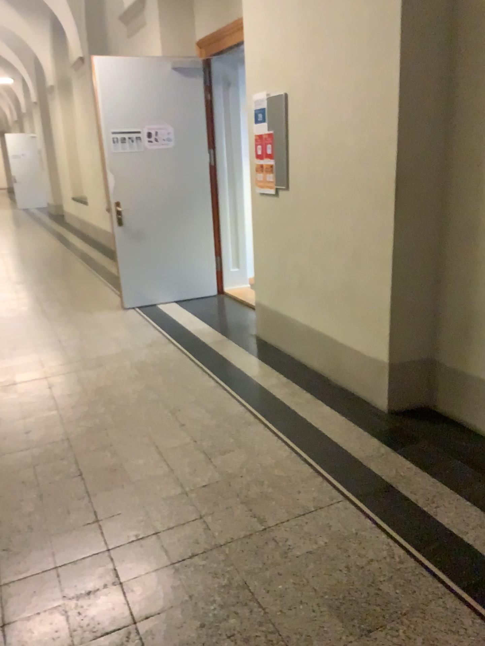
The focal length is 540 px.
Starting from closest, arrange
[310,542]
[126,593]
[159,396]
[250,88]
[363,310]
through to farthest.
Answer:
[126,593]
[310,542]
[363,310]
[159,396]
[250,88]

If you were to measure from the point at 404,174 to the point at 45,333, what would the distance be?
3.37m

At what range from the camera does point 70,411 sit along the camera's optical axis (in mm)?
3311

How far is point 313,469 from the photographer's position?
8.53ft

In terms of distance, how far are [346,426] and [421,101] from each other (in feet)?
5.68

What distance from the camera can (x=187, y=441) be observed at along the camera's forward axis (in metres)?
2.91

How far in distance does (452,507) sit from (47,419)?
7.42 ft

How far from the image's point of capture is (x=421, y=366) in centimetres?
310

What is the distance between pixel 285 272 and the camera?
3.94m

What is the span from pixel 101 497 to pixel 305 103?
8.35 feet

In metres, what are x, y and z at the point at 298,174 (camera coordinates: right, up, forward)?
(0.38, 0.94, 3.59)

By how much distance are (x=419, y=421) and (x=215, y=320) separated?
2336mm

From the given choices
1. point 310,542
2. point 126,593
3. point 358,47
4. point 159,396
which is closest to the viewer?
point 126,593

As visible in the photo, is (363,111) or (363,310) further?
(363,310)

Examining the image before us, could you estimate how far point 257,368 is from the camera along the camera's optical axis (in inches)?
151

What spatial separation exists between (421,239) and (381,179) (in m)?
0.39

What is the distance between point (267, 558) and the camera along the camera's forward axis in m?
2.05

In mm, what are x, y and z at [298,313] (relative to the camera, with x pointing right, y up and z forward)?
(407, 21, 3879)

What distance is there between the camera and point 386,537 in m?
2.13

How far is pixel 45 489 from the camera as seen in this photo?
2555 mm

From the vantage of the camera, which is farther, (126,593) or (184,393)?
(184,393)

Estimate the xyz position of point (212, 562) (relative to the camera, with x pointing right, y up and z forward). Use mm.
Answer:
(-110, -932, 2039)

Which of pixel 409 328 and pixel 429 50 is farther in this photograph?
pixel 409 328
